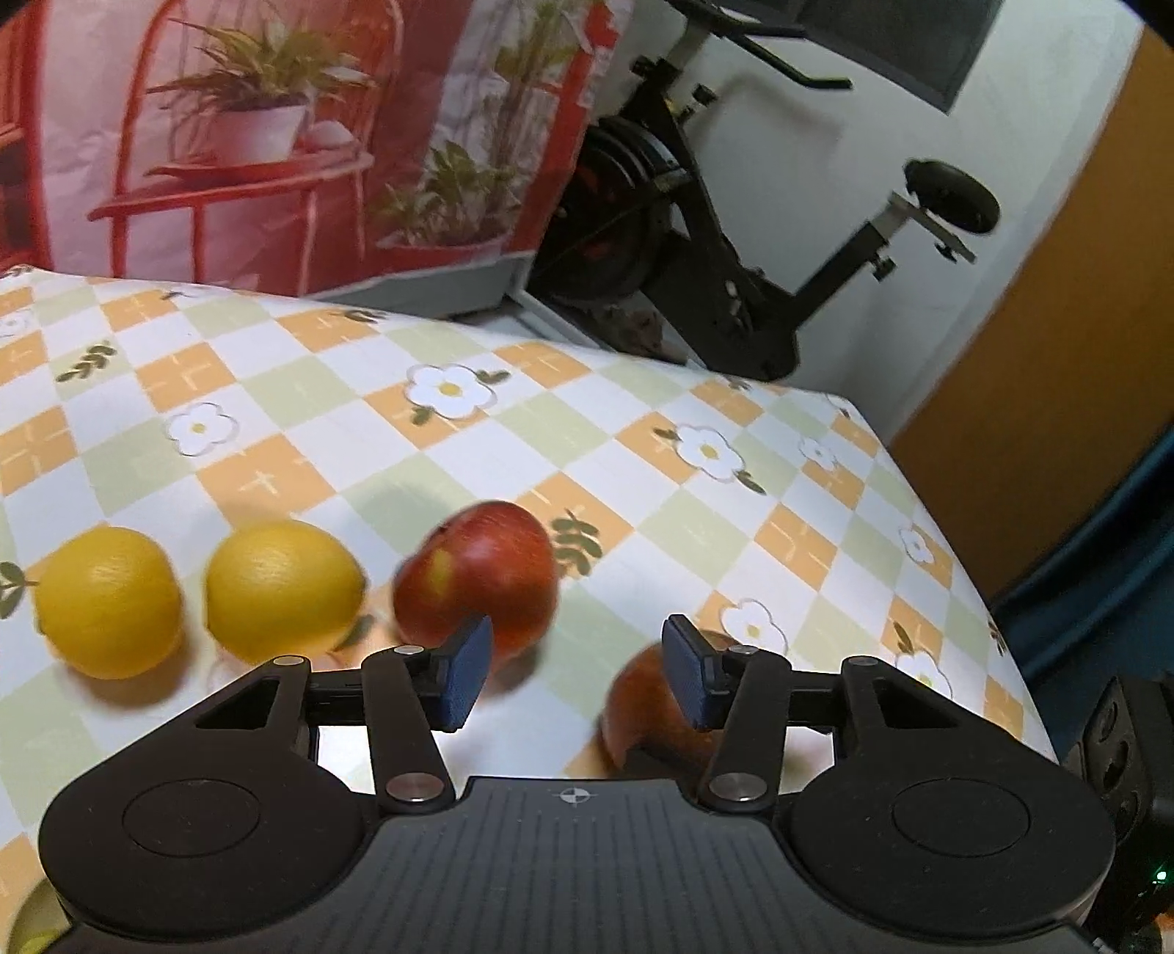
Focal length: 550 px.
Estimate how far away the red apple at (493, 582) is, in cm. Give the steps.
True span ≈ 5.8 cm
Opposite edges: (407, 558), (557, 600)
Apparent span = √((557 − 407)² + (600 − 558)²) = 156 px
Distance = focal length × true span ÷ apparent span = 550 × 5.8 ÷ 156 = 20.4 cm
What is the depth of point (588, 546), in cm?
28.3
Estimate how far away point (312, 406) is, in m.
0.29
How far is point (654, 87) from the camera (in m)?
0.95
